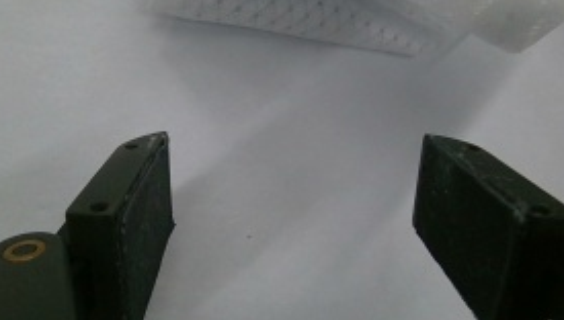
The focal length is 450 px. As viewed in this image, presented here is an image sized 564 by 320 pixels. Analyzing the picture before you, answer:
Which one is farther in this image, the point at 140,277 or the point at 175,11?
the point at 175,11

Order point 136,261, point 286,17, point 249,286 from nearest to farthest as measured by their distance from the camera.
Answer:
point 136,261
point 249,286
point 286,17

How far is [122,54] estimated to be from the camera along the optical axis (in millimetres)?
137

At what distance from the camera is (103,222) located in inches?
2.64

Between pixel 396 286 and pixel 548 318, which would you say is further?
pixel 396 286

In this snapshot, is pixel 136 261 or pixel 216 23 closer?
pixel 136 261

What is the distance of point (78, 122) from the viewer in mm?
124

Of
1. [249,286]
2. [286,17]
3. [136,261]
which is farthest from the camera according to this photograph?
[286,17]

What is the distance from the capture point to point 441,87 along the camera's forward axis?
0.180 m

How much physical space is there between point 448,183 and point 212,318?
0.068 m

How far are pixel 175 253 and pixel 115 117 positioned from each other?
4.4 centimetres

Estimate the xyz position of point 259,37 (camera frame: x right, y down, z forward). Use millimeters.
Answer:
(-8, -44, 159)

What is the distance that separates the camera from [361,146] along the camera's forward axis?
0.508 feet

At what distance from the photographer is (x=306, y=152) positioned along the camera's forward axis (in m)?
0.146

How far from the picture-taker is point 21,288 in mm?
58

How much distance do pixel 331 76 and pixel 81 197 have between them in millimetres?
111

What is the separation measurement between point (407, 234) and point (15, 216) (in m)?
0.116

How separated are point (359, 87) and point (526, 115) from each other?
3.00 inches

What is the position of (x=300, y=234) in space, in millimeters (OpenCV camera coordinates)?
(5, 22, 134)

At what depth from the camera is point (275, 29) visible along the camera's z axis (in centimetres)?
15.8

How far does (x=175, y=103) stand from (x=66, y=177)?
3.9cm

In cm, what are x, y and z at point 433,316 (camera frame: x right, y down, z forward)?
(4.6, 4.8, 13.9)

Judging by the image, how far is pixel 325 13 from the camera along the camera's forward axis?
0.163 metres
